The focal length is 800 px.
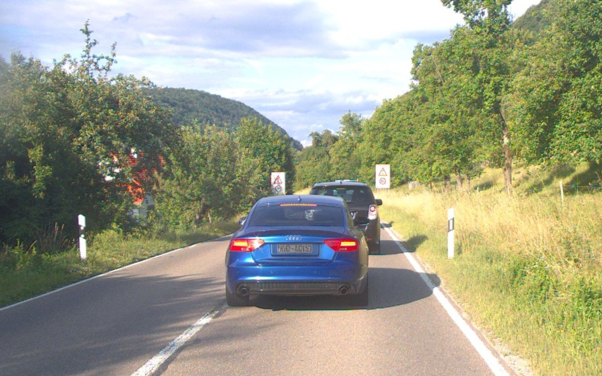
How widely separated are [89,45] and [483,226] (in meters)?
15.4

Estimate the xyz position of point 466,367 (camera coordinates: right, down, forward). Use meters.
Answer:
(1.41, 1.47, 6.77)

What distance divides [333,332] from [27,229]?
12995mm

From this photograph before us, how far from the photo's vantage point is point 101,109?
1083 inches

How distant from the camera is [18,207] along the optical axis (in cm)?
2001

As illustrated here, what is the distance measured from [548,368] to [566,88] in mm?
20485

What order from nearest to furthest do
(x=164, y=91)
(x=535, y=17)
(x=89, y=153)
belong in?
(x=535, y=17)
(x=89, y=153)
(x=164, y=91)

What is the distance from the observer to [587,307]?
814 cm

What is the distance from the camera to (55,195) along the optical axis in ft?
68.3

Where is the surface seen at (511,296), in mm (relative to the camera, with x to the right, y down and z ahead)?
(2732, 1349, 10186)

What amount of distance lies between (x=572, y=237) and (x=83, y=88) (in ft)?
62.0

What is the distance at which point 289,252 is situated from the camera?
9526 millimetres

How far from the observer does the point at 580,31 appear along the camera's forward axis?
22.7 m

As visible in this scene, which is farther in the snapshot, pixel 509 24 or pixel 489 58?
pixel 509 24

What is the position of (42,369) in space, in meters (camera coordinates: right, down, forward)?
(-2.19, 1.47, 7.07)

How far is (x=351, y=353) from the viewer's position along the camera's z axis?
737 centimetres

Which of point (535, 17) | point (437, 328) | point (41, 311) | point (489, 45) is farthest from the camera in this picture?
point (489, 45)

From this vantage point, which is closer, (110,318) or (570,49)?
(110,318)

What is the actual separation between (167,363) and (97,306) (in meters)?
4.15

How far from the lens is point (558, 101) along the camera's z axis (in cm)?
2525

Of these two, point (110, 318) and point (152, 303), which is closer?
point (110, 318)

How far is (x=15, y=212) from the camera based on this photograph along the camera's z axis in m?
20.0

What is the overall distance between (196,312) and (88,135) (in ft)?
58.3
